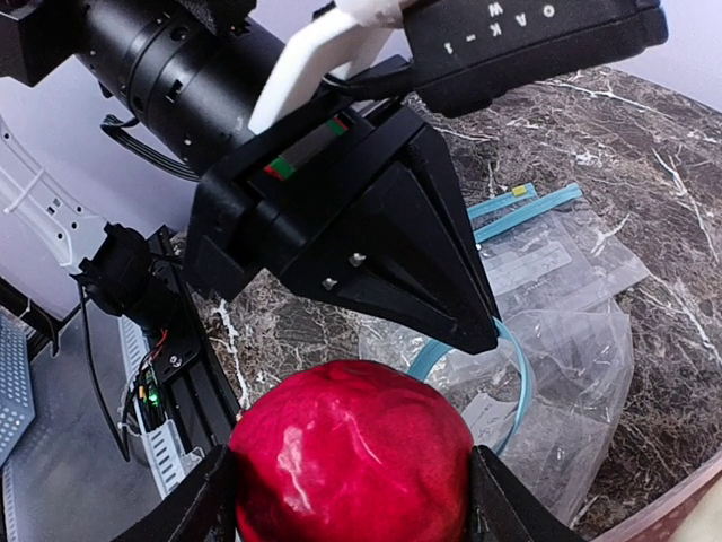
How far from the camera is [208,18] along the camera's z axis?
0.097 meters

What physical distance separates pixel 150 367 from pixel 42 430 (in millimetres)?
266

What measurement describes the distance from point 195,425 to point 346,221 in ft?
1.122

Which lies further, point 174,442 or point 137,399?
point 137,399

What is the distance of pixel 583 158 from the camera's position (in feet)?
1.241

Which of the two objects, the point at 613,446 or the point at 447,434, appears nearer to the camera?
the point at 447,434

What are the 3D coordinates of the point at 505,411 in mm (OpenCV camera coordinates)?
(118, 106, 265)

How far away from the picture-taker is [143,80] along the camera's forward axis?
0.104 metres

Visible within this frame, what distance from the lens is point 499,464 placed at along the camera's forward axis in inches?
3.14

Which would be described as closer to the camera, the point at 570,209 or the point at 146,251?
the point at 570,209

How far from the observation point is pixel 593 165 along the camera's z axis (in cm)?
36.7

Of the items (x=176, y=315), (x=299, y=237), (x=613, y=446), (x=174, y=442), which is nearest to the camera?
(x=299, y=237)

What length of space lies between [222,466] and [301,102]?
0.093 metres

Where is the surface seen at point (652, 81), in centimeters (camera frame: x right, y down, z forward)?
(46.0, -28.9, 41.4)

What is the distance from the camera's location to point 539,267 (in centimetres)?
32.3

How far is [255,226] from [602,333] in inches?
11.66

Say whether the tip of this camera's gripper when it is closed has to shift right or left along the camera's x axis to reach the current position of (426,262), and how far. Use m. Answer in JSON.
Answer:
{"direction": "right", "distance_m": 0.022}

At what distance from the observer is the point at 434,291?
119mm

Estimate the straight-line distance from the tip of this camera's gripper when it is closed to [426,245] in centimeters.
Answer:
6.5

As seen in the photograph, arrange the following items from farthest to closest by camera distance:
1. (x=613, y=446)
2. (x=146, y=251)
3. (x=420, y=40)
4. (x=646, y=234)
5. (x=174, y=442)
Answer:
(x=146, y=251)
(x=174, y=442)
(x=646, y=234)
(x=613, y=446)
(x=420, y=40)

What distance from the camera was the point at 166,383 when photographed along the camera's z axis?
0.396 meters

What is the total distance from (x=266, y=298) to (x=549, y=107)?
446mm

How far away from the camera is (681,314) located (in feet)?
0.799

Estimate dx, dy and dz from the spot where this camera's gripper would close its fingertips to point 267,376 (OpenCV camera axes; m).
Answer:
(-0.081, 0.049, 0.267)

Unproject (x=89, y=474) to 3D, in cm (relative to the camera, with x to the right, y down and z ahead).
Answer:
(-32.0, 24.8, 35.4)

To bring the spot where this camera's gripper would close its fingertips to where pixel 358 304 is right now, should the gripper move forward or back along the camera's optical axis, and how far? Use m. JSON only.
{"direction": "forward", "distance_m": 0.047}

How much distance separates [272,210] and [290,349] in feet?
0.994
